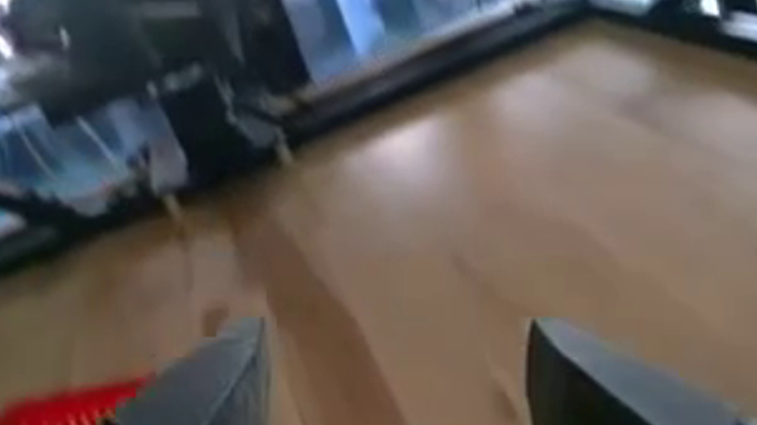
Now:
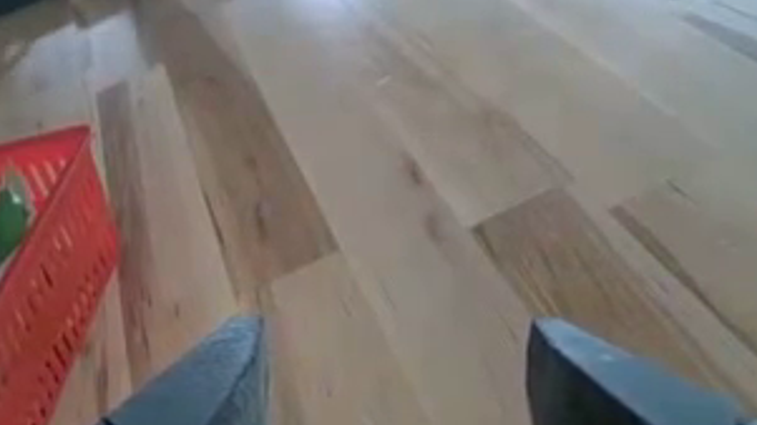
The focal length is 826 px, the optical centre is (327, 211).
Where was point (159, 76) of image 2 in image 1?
[259, 302]
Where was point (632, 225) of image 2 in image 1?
out of view
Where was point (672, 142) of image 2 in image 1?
out of view
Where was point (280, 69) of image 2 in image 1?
[373, 297]
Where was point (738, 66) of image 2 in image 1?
out of view
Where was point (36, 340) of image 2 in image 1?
out of view
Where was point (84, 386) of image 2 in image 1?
out of view
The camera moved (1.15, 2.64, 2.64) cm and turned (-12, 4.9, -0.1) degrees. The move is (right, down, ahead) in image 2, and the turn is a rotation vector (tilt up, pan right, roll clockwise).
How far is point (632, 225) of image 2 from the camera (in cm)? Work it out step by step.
Same point in image 1: out of view, so can't triangulate
Depth ~ 27.6 cm
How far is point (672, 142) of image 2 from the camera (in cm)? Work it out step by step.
Same point in image 1: out of view, so can't triangulate
Depth ~ 30.1 cm
